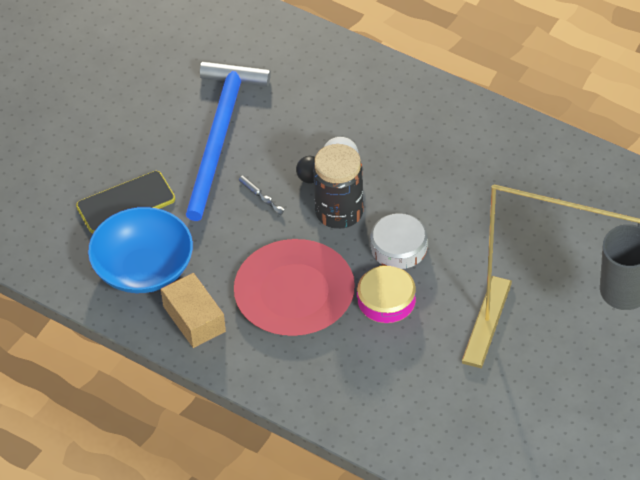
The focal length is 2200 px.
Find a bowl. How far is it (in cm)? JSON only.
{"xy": [140, 249], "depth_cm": 332.2}
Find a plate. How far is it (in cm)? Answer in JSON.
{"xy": [294, 287], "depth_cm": 326.9}
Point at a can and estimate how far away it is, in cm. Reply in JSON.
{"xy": [386, 294], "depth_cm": 321.7}
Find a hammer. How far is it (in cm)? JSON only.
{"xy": [220, 125], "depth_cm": 344.3}
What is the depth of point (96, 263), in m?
3.28
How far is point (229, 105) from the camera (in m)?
3.47
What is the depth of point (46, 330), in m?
4.22
